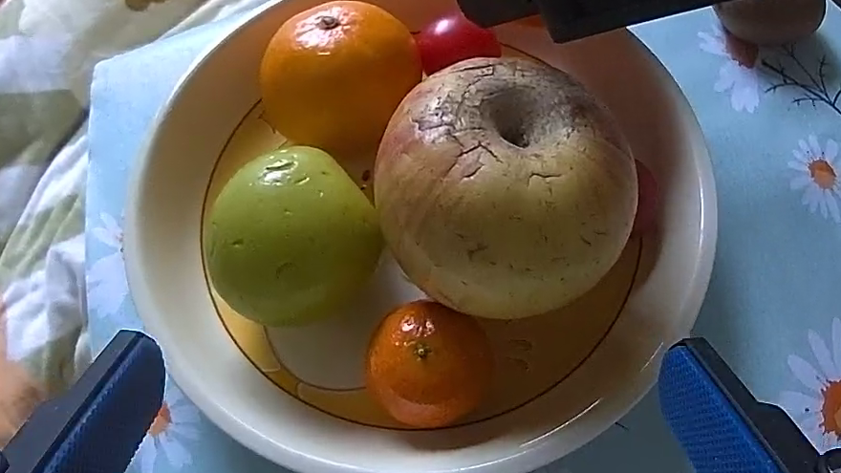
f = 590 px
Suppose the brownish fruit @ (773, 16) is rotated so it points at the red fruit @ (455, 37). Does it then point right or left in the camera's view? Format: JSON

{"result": "left"}

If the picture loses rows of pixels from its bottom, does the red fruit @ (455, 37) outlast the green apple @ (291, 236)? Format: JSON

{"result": "yes"}

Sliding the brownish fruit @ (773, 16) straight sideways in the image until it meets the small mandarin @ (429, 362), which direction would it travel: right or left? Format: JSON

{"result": "left"}

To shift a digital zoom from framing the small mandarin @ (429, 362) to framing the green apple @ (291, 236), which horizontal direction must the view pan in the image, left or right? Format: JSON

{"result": "left"}

